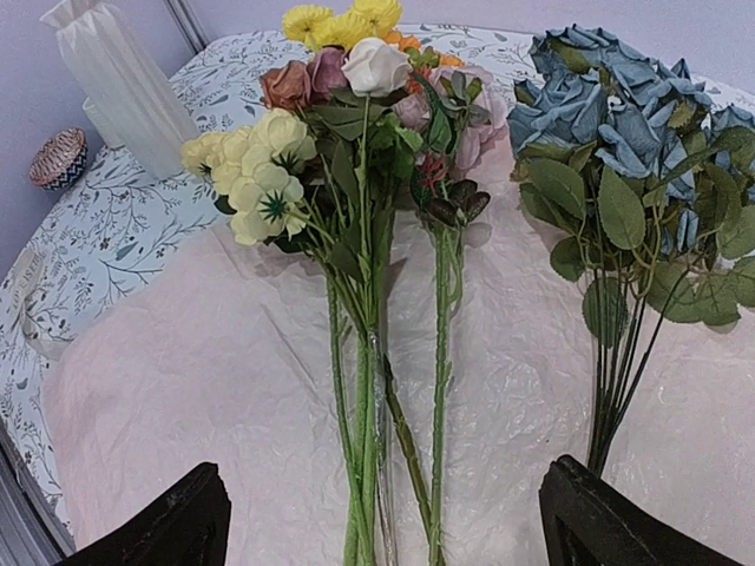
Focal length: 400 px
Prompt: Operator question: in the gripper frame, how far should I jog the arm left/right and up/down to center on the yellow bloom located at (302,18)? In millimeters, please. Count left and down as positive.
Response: [73, -177]

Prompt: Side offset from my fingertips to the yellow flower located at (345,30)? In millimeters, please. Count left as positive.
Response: 32

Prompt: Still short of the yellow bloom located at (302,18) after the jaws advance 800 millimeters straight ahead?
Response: no

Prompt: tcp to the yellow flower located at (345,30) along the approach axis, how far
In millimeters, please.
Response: 331

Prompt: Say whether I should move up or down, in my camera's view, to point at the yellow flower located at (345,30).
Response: up

